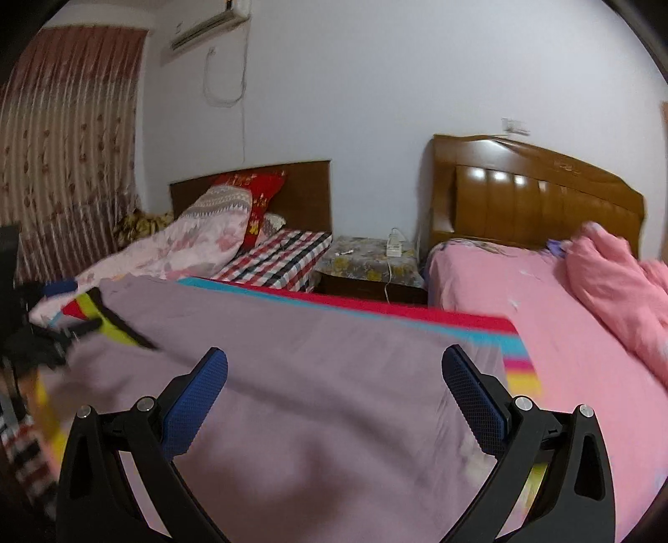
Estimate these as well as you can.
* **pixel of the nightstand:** x=368, y=263
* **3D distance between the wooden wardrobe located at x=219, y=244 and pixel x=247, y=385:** Not in view.
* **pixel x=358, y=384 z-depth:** 0.29 m.
